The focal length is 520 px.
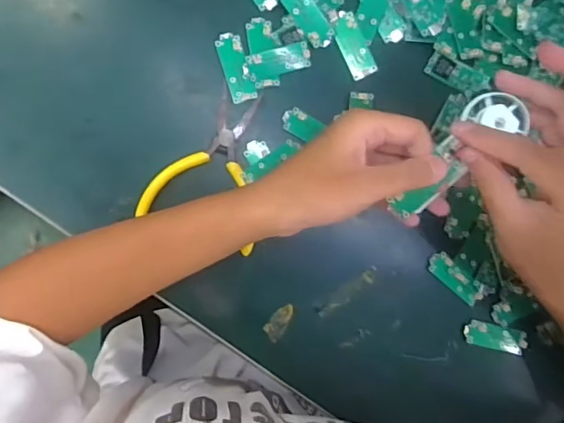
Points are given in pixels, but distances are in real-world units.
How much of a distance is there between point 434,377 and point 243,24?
0.316 m

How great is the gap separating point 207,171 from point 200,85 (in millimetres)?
65

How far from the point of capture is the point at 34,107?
384 mm

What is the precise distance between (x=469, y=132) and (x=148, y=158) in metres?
0.226

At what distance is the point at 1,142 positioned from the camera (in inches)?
14.97

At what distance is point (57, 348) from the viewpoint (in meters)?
0.351

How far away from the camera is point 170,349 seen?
0.495m

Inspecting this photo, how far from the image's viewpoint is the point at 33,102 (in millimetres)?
384

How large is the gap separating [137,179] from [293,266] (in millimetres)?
137

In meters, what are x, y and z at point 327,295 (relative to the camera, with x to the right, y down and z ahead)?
(0.035, 0.066, 0.410)

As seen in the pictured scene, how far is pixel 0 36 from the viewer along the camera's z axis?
0.378 meters

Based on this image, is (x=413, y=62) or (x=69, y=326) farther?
(x=413, y=62)

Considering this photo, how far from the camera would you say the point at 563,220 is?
0.988 ft

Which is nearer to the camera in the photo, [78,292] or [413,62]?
[78,292]

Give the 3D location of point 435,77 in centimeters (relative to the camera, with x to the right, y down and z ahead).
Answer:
(11.9, -10.5, 41.1)

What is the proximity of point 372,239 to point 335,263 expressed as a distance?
0.115 ft

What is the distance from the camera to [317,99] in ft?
1.330

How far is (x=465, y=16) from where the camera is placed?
15.64 inches

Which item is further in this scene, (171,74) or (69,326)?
(171,74)

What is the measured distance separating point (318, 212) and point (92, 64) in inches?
8.29

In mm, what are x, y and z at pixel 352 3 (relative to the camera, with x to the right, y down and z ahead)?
(54, -158, 399)
